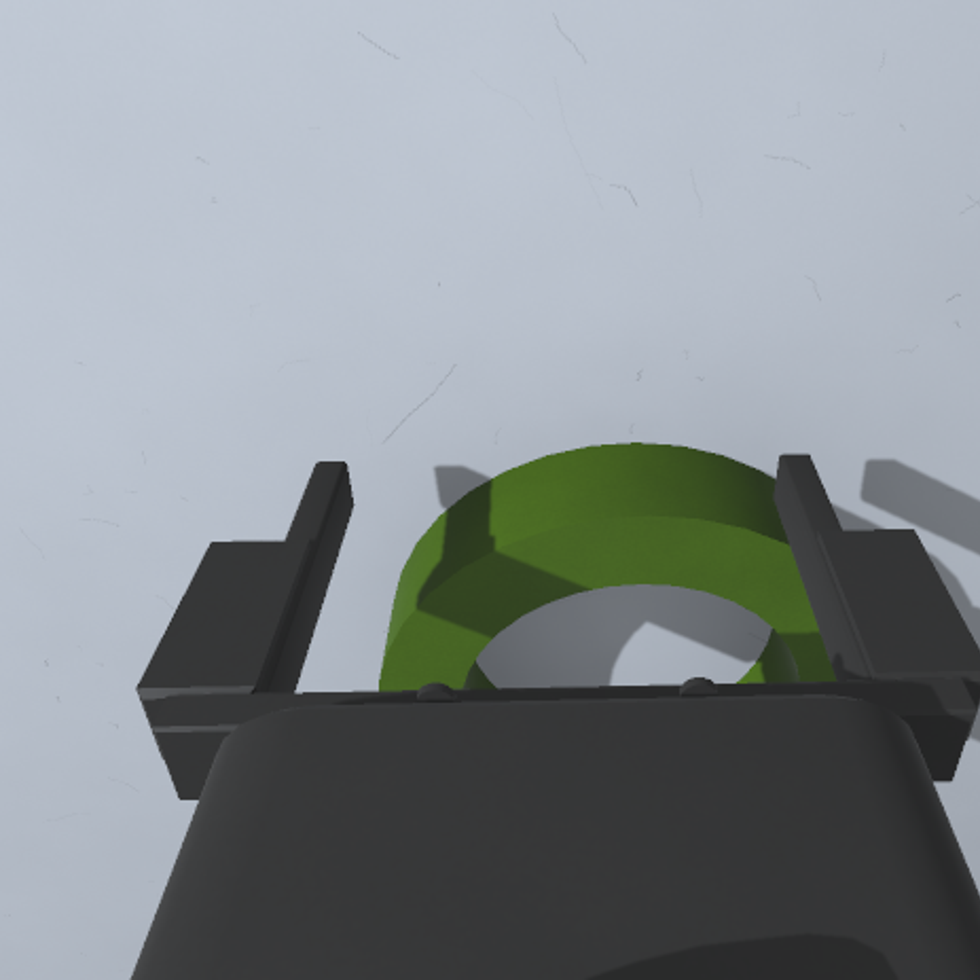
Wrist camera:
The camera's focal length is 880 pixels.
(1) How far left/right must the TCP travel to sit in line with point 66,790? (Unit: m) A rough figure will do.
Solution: left: 0.14 metres
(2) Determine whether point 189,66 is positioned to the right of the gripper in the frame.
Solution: no
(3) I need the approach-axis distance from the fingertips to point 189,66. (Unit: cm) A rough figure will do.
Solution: 1 centimetre
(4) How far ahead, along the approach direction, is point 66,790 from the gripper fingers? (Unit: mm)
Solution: 15 millimetres
